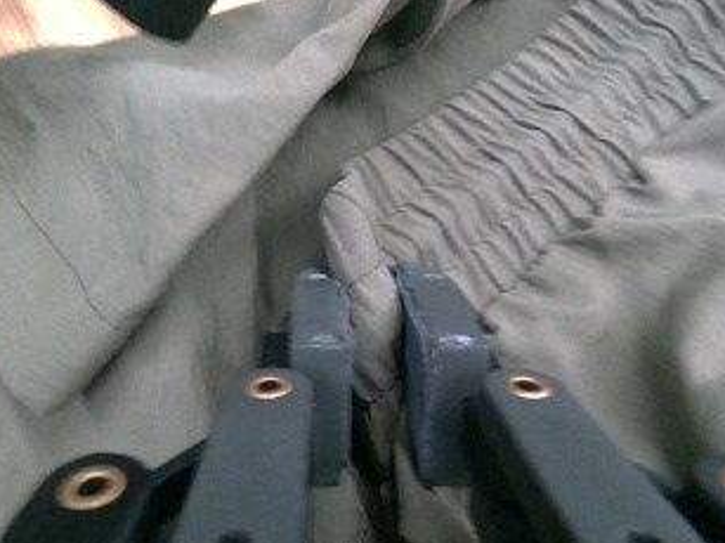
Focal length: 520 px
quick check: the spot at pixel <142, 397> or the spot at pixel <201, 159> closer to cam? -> The nearer one is the spot at pixel <142, 397>.
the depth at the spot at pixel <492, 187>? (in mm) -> 133 mm or so.
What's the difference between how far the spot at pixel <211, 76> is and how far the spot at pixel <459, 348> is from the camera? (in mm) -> 68 mm farther.
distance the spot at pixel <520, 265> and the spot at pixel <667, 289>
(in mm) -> Roughly 29 mm in a straight line.
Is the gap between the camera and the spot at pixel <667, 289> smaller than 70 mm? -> no
